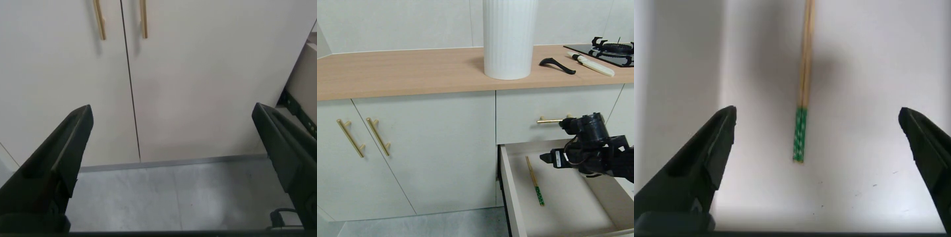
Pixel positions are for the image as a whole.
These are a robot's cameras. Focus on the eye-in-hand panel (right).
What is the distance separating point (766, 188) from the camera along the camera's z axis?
12.64 inches

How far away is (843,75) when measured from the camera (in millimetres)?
300

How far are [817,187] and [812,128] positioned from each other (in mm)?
86

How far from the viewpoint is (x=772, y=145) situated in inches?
12.57

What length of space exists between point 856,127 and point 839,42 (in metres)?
0.121

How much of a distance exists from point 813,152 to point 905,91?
0.152m

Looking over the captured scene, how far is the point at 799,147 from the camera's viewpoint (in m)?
0.307

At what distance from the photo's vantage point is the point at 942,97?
0.279 m

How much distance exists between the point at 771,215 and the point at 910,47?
307mm

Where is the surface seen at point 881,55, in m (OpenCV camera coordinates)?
(0.121, -0.087, 0.290)

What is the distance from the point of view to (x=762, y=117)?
0.318 m

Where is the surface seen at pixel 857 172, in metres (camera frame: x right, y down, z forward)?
(0.092, 0.076, 0.304)

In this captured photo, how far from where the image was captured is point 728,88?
30.8 centimetres

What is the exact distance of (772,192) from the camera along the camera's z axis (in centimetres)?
32.1

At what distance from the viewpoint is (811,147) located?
12.29 inches

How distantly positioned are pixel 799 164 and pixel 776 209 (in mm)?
75

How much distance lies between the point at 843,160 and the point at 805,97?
0.345 ft

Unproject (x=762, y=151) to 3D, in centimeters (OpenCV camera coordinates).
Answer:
(-4.5, 4.9, 32.0)
